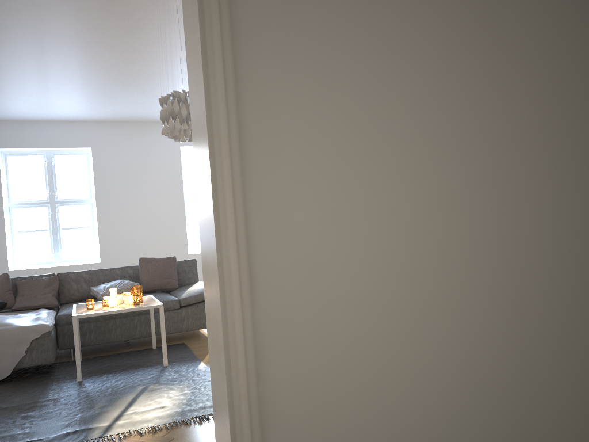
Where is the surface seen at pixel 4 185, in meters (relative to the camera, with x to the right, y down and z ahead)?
(-4.15, -0.63, 7.30)

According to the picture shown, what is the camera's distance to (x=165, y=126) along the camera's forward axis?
11.6 feet

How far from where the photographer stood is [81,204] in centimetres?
772

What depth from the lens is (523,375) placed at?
132cm

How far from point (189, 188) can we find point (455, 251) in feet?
24.5

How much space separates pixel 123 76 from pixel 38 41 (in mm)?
1215

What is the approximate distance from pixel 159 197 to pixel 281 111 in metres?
7.17

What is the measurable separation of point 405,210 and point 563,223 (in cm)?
51

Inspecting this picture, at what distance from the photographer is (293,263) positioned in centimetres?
108

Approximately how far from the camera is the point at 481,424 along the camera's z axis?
1.27 meters

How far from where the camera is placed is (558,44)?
1.39 m

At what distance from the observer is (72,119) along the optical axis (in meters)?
7.34

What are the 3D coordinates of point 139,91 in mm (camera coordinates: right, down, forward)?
(-1864, -1657, 6133)

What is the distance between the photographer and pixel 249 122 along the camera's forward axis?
105cm

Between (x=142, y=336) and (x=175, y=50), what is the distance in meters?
2.73

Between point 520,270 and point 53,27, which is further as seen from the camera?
point 53,27

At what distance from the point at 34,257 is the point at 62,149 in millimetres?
1643

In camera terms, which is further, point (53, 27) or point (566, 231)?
point (53, 27)

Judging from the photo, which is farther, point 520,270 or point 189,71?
point 520,270

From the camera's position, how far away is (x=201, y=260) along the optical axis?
818 cm

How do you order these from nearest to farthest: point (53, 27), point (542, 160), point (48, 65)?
1. point (542, 160)
2. point (53, 27)
3. point (48, 65)

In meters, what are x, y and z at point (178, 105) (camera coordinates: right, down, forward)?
(-0.79, -0.85, 3.49)

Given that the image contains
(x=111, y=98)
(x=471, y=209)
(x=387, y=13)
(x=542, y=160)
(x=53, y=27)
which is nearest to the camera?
(x=387, y=13)
